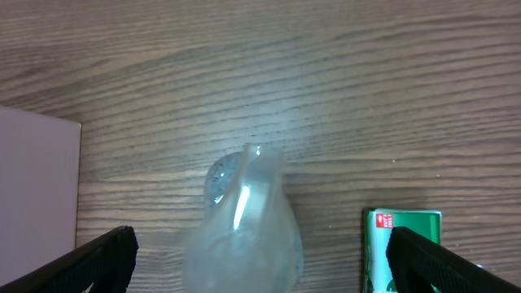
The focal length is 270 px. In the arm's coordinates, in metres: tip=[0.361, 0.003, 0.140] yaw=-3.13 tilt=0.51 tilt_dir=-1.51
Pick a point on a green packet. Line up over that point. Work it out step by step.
Green packet: pixel (422, 220)
Where the gripper would land: (263, 196)
Error right in the image ≈ 0.126 m
Error up in the image ≈ -0.015 m
Image right, in the arm's axes = (cos(yaw), sin(yaw)) = (cos(-3.13), sin(-3.13)) = (-1.000, -0.012)
Image up, in the arm's axes = (-sin(yaw), cos(yaw)) = (0.012, -1.000)
Move = error right × image right + error up × image up = 0.126 × (-1.000, -0.012) + (-0.015) × (0.012, -1.000) = (-0.126, 0.013) m
New position = tip + move = (0.361, 0.003) + (-0.126, 0.013) = (0.235, 0.016) m
Distance to move = √((-0.126)² + 0.013²) = 0.127 m
Lined up before moving (within 0.02 m)? 0.127 ≥ 0.02, so no
